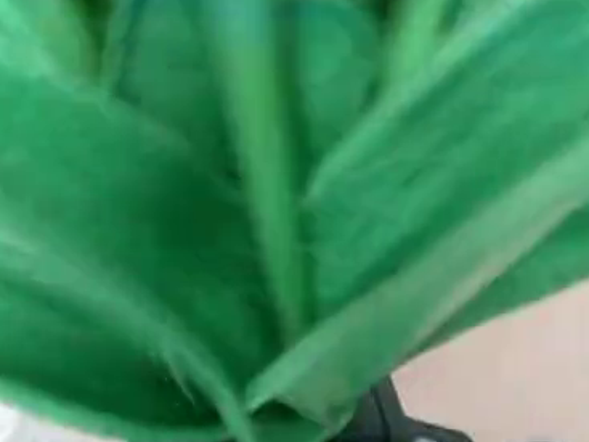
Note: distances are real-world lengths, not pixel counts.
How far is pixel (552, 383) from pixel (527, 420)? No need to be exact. 5 cm.
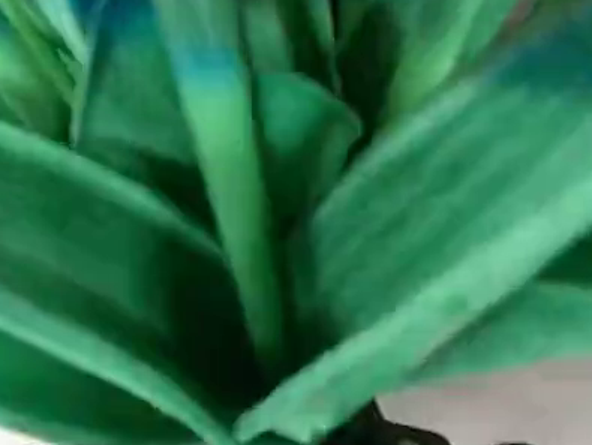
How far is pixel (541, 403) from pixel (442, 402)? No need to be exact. 3 cm.
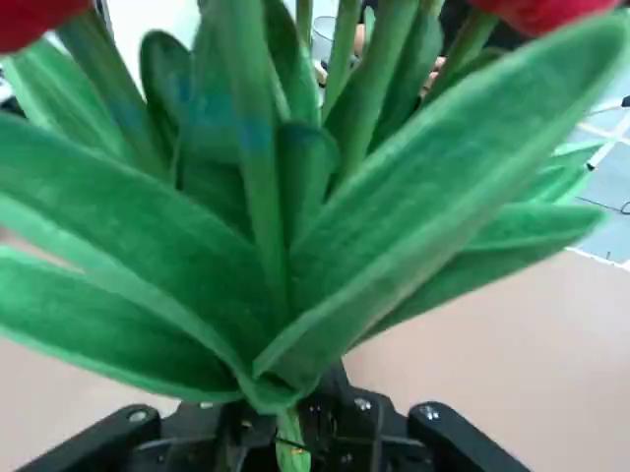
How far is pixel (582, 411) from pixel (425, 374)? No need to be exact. 22 cm.
